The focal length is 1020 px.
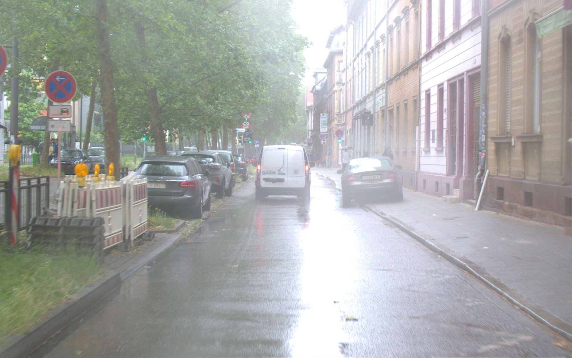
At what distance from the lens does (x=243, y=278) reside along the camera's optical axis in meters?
12.9

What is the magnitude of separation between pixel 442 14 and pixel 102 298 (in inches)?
979

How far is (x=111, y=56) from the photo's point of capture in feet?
67.7

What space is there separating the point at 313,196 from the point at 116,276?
20161 mm

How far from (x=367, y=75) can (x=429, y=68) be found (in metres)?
31.1

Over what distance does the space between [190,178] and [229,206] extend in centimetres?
523

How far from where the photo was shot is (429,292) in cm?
1139

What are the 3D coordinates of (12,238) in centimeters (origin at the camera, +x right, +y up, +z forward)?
(-304, -71, 1145)

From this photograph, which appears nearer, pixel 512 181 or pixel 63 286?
pixel 63 286

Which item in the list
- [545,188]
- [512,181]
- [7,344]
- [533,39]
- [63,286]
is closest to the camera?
[7,344]

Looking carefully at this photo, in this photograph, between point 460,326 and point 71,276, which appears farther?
point 71,276

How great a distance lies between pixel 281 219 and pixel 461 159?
5780 millimetres

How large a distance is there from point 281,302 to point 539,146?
35.9 feet

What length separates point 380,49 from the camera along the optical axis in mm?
57828

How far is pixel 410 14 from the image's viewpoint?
139ft

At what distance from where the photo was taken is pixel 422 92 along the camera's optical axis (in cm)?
3859

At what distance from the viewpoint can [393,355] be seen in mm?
7996

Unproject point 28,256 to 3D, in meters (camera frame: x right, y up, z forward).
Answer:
(-2.85, -0.90, 11.40)

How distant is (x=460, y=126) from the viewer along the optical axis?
30.2m

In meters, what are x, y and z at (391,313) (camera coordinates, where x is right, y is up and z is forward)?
(1.05, -1.33, 9.95)

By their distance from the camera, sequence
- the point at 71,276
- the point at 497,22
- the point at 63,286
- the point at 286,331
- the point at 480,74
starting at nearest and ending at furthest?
the point at 286,331, the point at 63,286, the point at 71,276, the point at 497,22, the point at 480,74

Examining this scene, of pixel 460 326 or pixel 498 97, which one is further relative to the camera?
pixel 498 97

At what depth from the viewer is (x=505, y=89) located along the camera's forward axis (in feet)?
76.5
